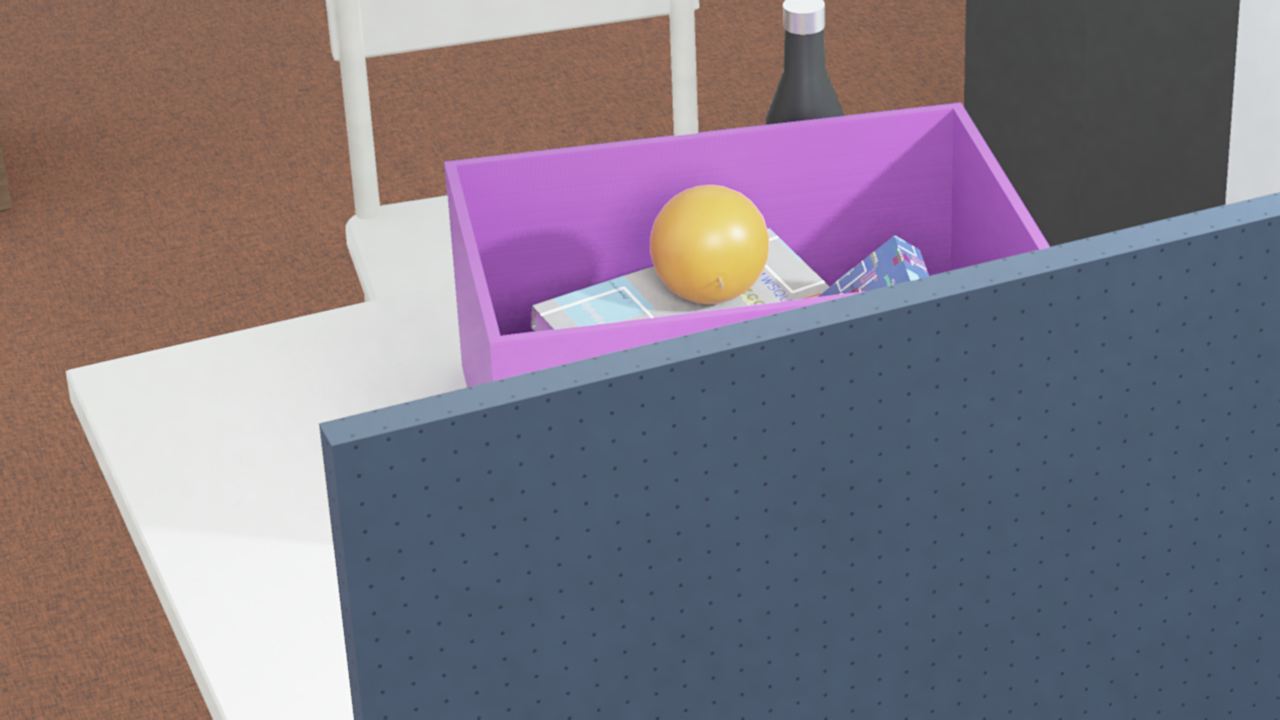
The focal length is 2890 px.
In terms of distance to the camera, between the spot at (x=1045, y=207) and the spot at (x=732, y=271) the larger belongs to the spot at (x=1045, y=207).
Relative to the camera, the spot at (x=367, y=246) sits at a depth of 3.3 meters.
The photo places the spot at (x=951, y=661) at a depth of 1.4 meters.
